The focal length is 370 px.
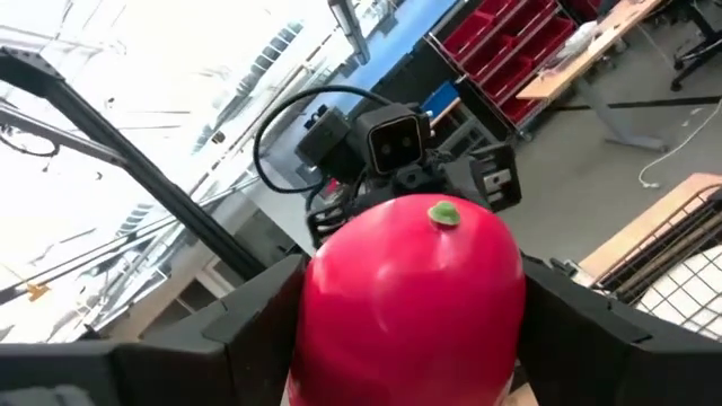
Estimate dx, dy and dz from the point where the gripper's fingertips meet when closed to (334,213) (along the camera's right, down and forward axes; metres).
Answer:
(-0.032, -0.012, 0.171)

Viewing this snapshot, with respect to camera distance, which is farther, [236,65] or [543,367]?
[236,65]

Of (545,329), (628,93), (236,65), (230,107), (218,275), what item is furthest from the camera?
(218,275)

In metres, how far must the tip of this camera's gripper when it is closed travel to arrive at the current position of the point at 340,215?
0.176

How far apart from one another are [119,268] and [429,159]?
5.468 metres

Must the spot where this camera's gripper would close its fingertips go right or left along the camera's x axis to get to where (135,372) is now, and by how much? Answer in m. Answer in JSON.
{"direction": "left", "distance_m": 0.035}

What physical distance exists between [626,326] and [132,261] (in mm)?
5587

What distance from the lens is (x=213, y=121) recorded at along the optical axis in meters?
4.302

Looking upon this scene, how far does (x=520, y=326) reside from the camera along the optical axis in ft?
0.281

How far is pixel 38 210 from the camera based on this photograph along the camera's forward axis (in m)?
3.199

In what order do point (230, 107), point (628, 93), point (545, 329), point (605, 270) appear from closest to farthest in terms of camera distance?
point (545, 329)
point (605, 270)
point (628, 93)
point (230, 107)

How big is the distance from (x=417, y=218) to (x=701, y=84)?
11.224ft

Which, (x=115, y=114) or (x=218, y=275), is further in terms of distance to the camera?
(x=218, y=275)

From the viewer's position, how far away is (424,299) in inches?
2.82

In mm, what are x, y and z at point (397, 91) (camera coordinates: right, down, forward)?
(437, -1403, 4524)

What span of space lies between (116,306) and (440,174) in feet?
18.255

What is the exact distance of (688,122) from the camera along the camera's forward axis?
7.471 feet

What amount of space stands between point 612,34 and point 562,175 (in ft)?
3.884

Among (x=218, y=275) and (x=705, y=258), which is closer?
(x=705, y=258)

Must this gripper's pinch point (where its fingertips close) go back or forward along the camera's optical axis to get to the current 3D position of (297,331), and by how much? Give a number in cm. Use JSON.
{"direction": "back", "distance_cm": 2.0}

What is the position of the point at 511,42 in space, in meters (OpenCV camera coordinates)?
(1.614, -1.760, 3.920)

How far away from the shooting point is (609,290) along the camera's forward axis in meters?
0.676

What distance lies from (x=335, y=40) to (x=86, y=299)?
443.6 centimetres

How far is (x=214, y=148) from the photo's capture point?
467.2 centimetres

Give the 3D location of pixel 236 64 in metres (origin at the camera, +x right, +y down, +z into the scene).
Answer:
(-1.361, -1.512, 3.917)

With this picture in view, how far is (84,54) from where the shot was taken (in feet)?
8.116

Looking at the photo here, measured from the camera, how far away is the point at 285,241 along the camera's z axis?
18.647ft
